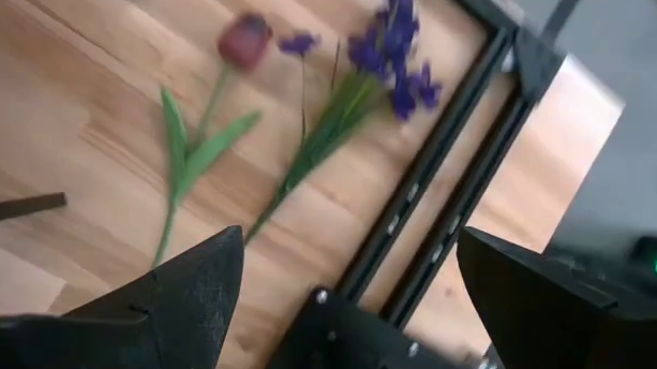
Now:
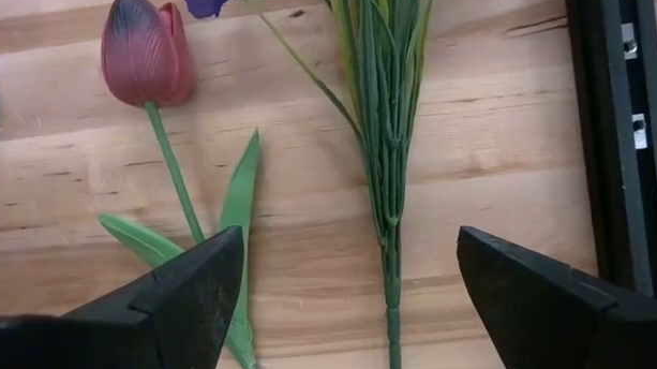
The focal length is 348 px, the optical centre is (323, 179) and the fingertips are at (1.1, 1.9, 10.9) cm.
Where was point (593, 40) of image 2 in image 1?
[404, 183]
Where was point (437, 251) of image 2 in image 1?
[294, 217]
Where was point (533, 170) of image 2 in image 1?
[352, 213]
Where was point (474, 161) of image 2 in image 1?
[335, 193]
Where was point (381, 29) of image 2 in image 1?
[342, 116]
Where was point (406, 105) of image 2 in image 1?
[328, 151]
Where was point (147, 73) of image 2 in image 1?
[244, 52]
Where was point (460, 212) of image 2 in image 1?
[314, 209]
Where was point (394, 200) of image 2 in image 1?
[294, 182]
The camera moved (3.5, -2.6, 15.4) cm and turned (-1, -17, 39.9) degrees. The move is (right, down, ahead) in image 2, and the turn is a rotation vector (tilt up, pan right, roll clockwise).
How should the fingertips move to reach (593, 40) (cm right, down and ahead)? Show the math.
Match in image 1: (404, 183)
Lens distortion: small
Without the rotation = (404, 183) rotated by (1, 17, -39.9) degrees = (494, 81)
Disparity in x = 494 − 593 = -99 px
Pixels from centre = 494 − 323 = 171 px
Depth = (focal length × move right − pixels from centre × move ahead) ÷ disparity = (348 × 3.5 − 171 × 15.4) ÷ (-99) = (1218 − 2633.4) ÷ (-99) = -1415.4 ÷ (-99) = 14.3 cm
Right of the camera = (x − centre x) × depth ÷ focal length = (593 − 323) × 14.3 ÷ 348 = 11.1 cm
Down from the camera = (y − centre y) × depth ÷ focal length = (40 − 179) × 14.3 ÷ 348 = -5.7 cm
Offset = (right, down, depth) − fingertips = (11.1, -5.7, 14.3) − (1.1, 1.9, 10.9) = (10.0, -7.6, 3.4) cm
Between the fingers? no
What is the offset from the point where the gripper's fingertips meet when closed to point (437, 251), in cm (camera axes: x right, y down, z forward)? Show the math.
Match in image 1: (294, 217)
Lens distortion: small
Without the rotation = (294, 217) rotated by (1, 17, -39.9) degrees = (420, 187)
Disparity in y = 187 − 251 = -64 px
Pixels from centre = 187 − 179 = 8 px
Depth = (focal length × move down − pixels from centre × move ahead) ÷ disparity = (348 × (-2.6) − 8 × 15.4) ÷ (-64) = (-904.8 − 123.2) ÷ (-64) = -1028 ÷ (-64) = 16.1 cm
Right of the camera = (x − centre x) × depth ÷ focal length = (437 − 323) × 16.1 ÷ 348 = 5.3 cm
Down from the camera = (y − centre y) × depth ÷ focal length = (251 − 179) × 16.1 ÷ 348 = 3.3 cm
Offset = (right, down, depth) − fingertips = (5.3, 3.3, 16.1) − (1.1, 1.9, 10.9) = (4.2, 1.4, 5.2) cm
Between the fingers? no
